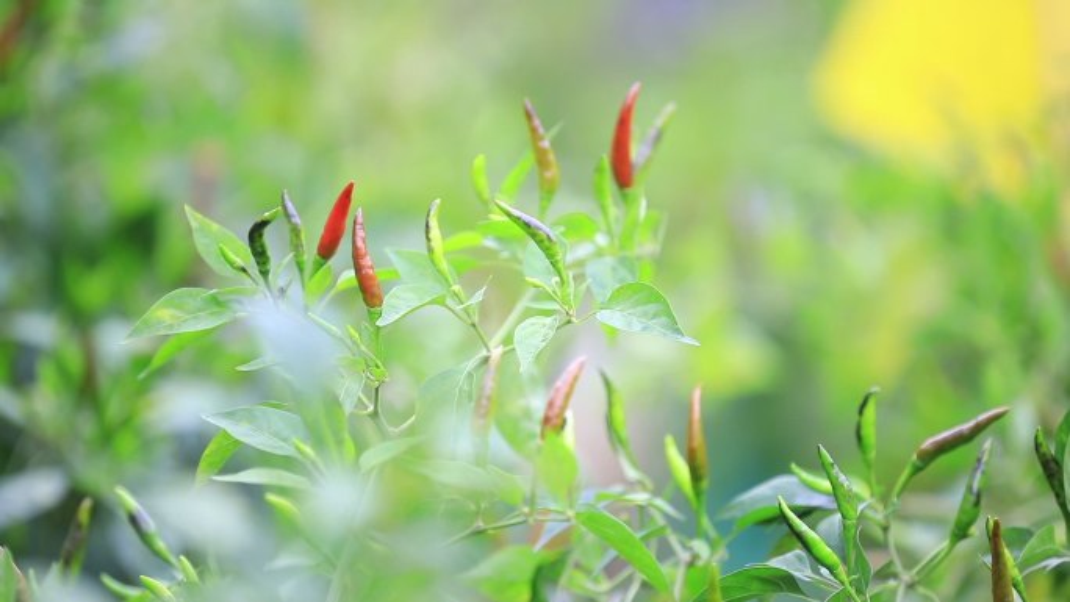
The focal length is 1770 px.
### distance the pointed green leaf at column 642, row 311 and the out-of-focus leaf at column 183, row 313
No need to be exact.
0.16 metres

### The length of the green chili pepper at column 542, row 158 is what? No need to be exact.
0.04 metres

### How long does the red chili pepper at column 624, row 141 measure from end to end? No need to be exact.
0.04 metres

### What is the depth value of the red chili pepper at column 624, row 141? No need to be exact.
0.65 metres

